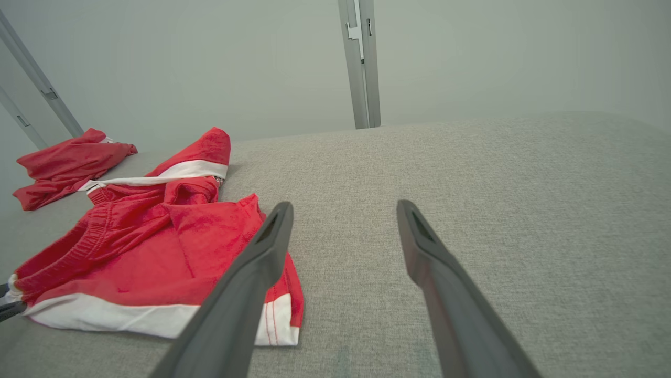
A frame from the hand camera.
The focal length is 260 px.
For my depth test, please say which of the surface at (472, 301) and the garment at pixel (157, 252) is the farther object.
garment at pixel (157, 252)
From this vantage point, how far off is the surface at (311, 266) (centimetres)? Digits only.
21.1
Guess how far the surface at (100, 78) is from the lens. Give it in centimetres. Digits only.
76.6
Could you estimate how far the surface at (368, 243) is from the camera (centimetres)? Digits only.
22.0
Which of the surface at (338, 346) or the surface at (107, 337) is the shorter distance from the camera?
surface at (338, 346)
